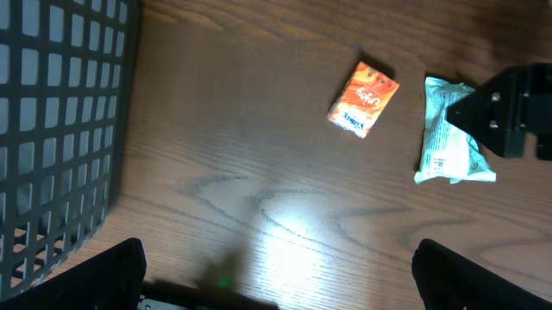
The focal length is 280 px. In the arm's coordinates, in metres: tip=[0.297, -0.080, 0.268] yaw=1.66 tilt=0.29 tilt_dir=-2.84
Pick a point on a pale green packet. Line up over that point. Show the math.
Pale green packet: at (453, 160)
Spot straight below the gripper: (290, 144)
Gap right in the image ≈ 0.191 m
Gap up in the image ≈ -0.010 m
Image right, in the arm's axes = (cos(yaw), sin(yaw)) = (cos(1.66), sin(1.66)) = (-0.089, 0.996)
Image up, in the arm's axes = (-sin(yaw), cos(yaw)) = (-0.996, -0.089)
Move = gap right × image right + gap up × image up = 0.191 × (-0.089, 0.996) + (-0.010) × (-0.996, -0.089) = (-0.007, 0.191) m
Goal = tip + move = (0.297, -0.080) + (-0.007, 0.191) = (0.290, 0.111) m
Length of the move = √((-0.007)² + 0.191²) = 0.191 m
Lined up before the move (within 0.02 m)? 0.191 ≥ 0.02, so no
